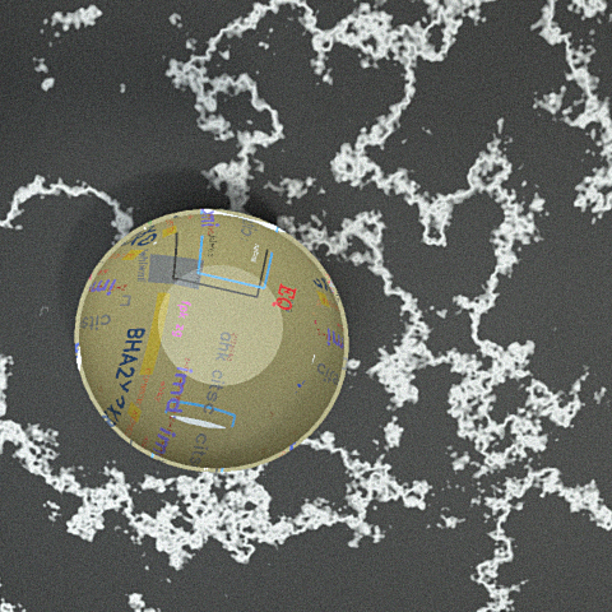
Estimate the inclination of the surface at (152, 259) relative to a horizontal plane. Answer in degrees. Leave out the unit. 46
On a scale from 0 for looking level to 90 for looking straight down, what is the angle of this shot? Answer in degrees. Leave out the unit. 76
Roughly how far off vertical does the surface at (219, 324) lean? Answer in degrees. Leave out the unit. 90
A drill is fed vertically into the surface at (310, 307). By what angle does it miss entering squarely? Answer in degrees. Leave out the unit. 46
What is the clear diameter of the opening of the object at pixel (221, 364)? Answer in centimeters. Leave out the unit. 9.1
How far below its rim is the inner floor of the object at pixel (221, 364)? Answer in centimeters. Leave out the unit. 2.6
